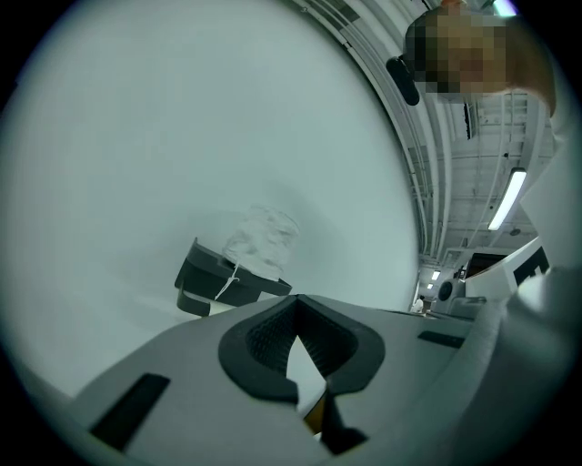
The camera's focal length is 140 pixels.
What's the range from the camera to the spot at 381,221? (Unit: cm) ~65.5 centimetres.
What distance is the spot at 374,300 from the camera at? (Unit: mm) ~686 millimetres.
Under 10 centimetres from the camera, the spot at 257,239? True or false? False.
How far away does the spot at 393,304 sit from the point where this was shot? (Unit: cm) ~109.9 centimetres.
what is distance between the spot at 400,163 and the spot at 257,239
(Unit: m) ~1.565 metres.
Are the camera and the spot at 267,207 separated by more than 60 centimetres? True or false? False.
